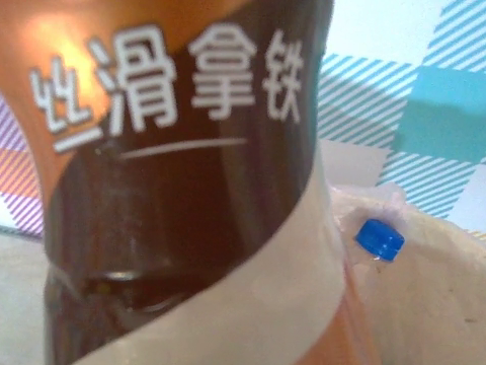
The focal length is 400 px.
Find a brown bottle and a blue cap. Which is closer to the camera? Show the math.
Brown bottle: pixel (186, 246), depth ≈ 5.4 cm
Blue cap: pixel (381, 238), depth ≈ 27.3 cm
Depths: 5.4 < 27.3
Answer: brown bottle
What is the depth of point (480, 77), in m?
0.333
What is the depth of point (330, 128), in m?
0.399
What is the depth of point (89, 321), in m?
0.054
